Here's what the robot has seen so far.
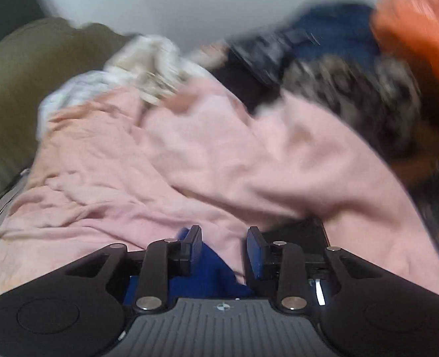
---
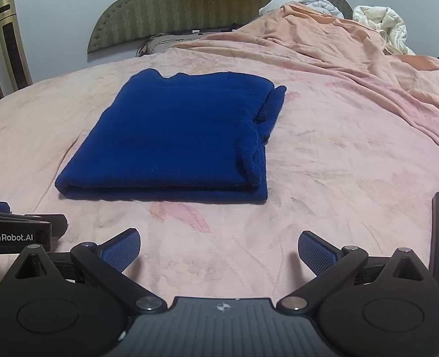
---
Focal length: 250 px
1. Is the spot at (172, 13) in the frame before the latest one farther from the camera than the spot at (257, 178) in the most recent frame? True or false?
True.
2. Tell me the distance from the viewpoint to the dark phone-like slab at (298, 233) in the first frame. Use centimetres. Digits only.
17.0
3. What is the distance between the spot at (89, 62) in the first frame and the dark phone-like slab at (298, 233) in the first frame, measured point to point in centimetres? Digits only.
172.0
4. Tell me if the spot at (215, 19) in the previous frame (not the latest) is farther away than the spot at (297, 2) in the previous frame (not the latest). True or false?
True.
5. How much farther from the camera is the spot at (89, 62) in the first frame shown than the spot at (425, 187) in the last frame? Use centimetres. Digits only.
117.1
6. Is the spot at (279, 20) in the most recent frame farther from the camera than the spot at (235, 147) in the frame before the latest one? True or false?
True.
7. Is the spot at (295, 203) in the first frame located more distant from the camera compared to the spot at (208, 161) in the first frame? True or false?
False.
